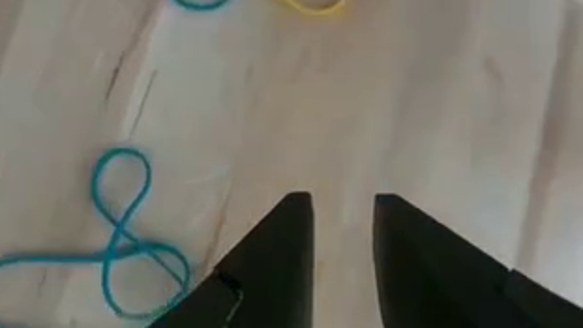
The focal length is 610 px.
Input: From this vantage point, how far off is the surface at (62,98)?
A: 15.6 inches B: 8.4 inches
Output: B
Input: Tell which is farther away: the surface at (25,192) or the surface at (508,19).
A: the surface at (508,19) B: the surface at (25,192)
Output: A
Input: I need to know: is the surface at (403,45) nearer the camera than the surface at (152,229) is?
A: No B: Yes
Output: A
Input: Quick one: depth of the surface at (304,70)?
A: 4.7 inches B: 9.5 inches C: 19.4 inches D: 2.3 inches
Output: B
Input: Report the point-to-point distance between the surface at (152,229) and the surface at (25,192).
A: 1.1 inches B: 1.8 inches C: 2.8 inches
Output: B
Input: I want to know how far the surface at (77,253) is from the camera.
A: 8.4 inches B: 17.2 inches C: 12.0 inches
Output: A
Input: So how far is the surface at (403,45) from the surface at (77,253)?
A: 3.1 inches B: 6.0 inches
Output: B
